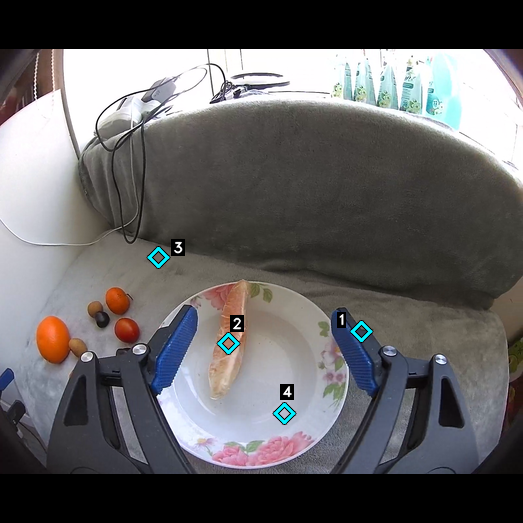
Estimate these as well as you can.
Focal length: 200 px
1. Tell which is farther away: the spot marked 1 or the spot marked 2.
the spot marked 2
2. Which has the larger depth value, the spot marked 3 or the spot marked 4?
the spot marked 3
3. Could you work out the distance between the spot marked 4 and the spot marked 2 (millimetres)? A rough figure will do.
about 81mm
